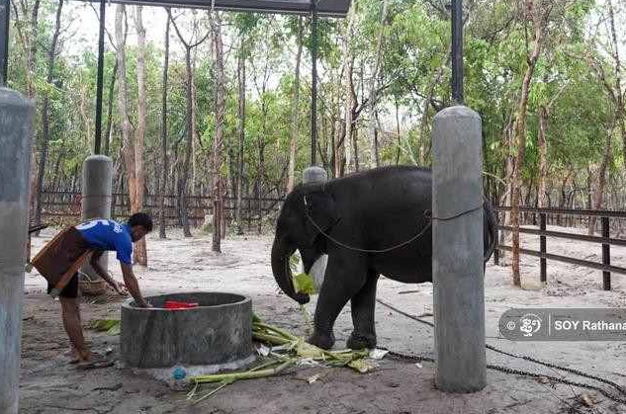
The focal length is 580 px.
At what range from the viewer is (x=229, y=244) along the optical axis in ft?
62.0

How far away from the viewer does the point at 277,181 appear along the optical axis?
32.5 meters

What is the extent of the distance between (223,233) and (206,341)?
648 inches

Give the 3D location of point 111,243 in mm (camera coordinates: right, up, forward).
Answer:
(-1630, -295, 4675)

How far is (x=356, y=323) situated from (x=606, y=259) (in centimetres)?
550

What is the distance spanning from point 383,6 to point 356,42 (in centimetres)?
245

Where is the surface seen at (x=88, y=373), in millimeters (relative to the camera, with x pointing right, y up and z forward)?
(-1774, -1320, 4582)

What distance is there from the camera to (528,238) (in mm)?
18279

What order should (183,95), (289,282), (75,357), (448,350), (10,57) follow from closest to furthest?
(448,350) < (75,357) < (289,282) < (10,57) < (183,95)

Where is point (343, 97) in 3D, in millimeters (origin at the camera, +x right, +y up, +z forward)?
(1202, 4315, 22870)

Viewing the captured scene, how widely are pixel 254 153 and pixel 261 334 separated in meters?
25.3

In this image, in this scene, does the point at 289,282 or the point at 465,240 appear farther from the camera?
the point at 289,282

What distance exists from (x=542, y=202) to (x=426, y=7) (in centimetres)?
683

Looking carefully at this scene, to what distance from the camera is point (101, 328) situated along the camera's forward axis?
6112 millimetres

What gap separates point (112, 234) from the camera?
4651 millimetres

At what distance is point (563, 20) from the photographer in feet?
40.0

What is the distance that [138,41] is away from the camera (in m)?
14.4

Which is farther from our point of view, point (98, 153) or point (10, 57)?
point (10, 57)

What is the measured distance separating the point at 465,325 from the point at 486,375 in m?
0.45

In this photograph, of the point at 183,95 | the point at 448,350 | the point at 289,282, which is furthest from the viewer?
the point at 183,95

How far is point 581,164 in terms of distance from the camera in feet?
71.5

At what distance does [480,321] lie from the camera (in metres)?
4.08
